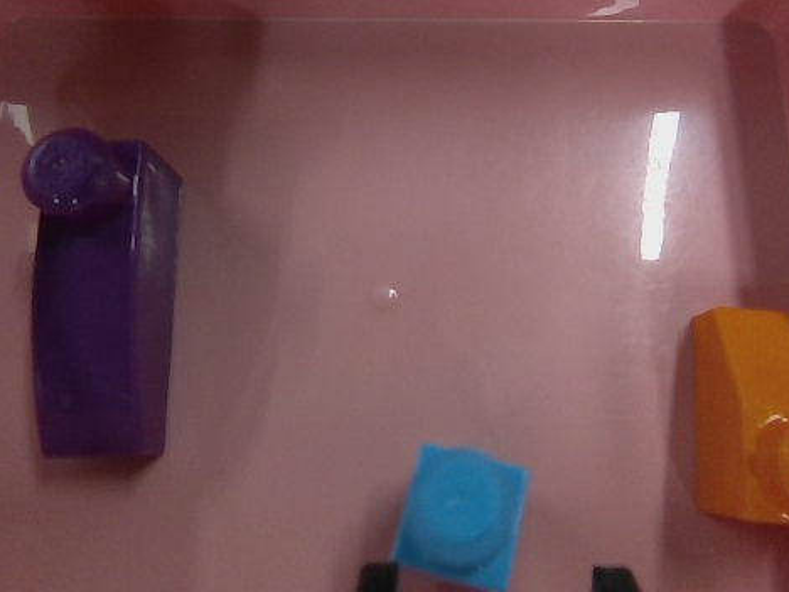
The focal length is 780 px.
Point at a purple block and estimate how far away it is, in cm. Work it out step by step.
Location: (105, 196)
Opposite edges: (101, 140), (101, 456)
Size in pixels = 456 - 140 = 316 px
True size ~ 9.4 cm
Distance = focal length * true size / size in pixels = 780 * 9.4 / 316 = 23.2 cm
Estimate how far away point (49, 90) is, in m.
0.29
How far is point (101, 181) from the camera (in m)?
0.23
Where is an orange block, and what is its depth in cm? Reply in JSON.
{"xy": [779, 456], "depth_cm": 20.6}
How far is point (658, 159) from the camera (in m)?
0.29
